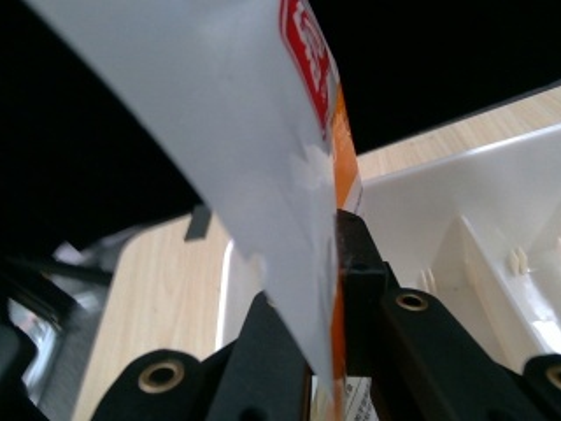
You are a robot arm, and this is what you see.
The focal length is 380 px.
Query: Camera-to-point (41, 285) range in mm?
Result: 1308 millimeters
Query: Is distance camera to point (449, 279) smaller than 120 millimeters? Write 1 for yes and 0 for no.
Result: 0
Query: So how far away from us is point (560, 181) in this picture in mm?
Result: 181 millimeters
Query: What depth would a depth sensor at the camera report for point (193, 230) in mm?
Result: 360 millimeters
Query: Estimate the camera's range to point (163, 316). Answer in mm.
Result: 300 millimeters
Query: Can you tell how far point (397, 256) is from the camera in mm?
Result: 214 millimeters
